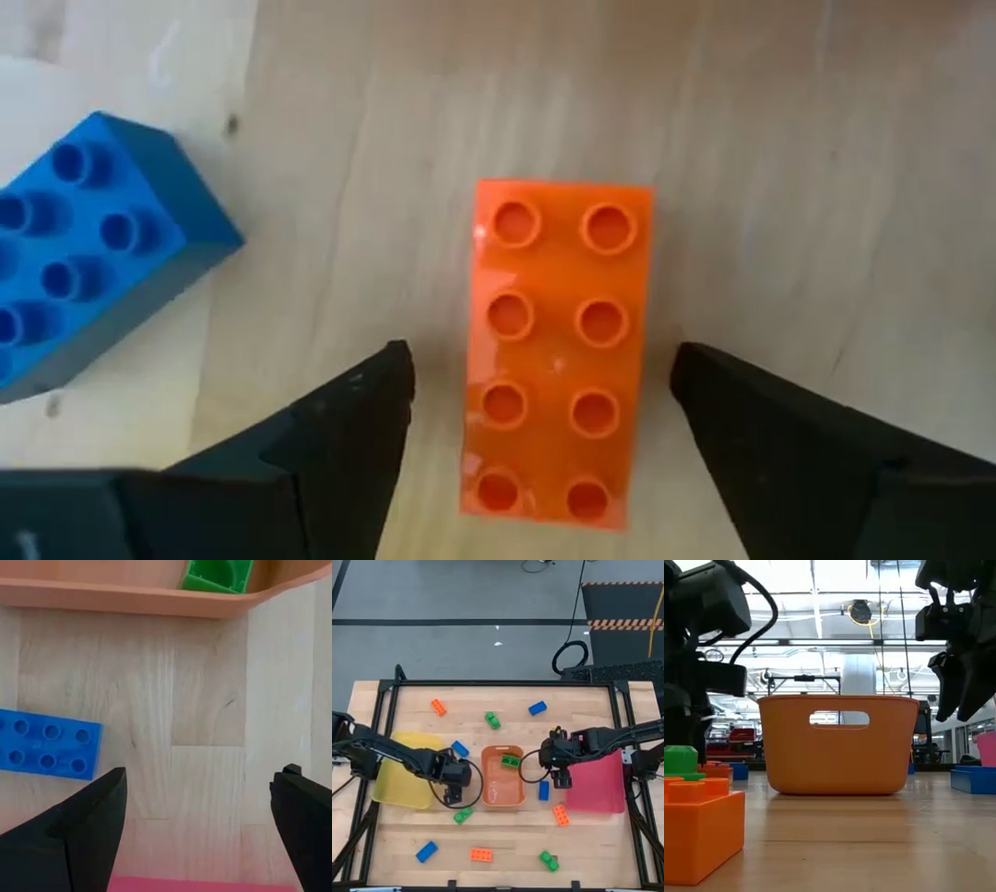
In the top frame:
Input: How far sideways must you move the gripper to be aligned with the blue studded brick at (87,242)? Reply in plain English.
Output: Compared with the fingertips, the blue studded brick at (87,242) sits off to the side by 0.087 m left.
Input: Measure how far the small orange studded plastic brick at (556,346) is from the gripper's fingertips. Reply in plain English.
Output: The gap between the jaw tips and the small orange studded plastic brick at (556,346) is about 0.030 m.
Input: Looking at the wrist camera feed, what's the up/down separation between the blue studded brick at (87,242) and the gripper's pointing line? Reply in plain English.
Output: In the tool frame, the up-or-down offset from the tool line to the blue studded brick at (87,242) is 0.032 m up.
